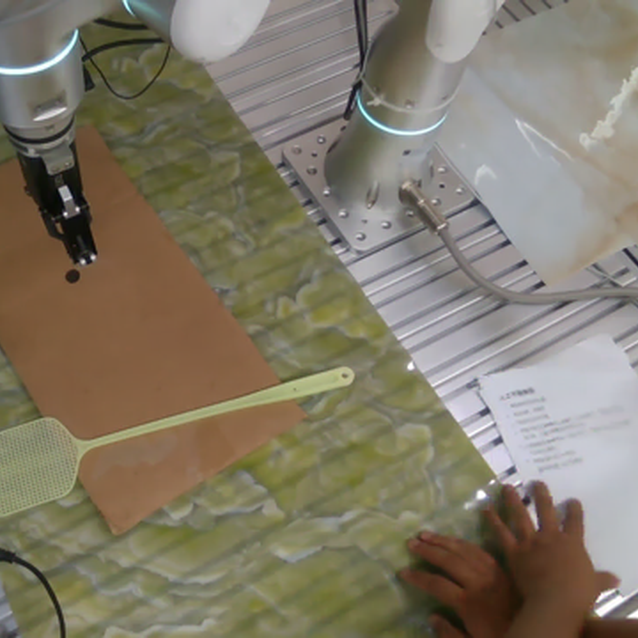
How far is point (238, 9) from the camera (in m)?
0.63
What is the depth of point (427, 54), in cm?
96.5
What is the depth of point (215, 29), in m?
0.63
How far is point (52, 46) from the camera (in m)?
0.67
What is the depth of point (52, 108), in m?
0.73
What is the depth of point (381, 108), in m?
1.07
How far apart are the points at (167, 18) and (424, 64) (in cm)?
46.3
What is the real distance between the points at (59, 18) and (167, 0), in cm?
9.8
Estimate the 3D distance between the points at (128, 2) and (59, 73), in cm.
8.9
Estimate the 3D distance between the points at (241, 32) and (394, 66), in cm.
41.2
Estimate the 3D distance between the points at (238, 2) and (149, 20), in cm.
7.5
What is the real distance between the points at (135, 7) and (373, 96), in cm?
49.6
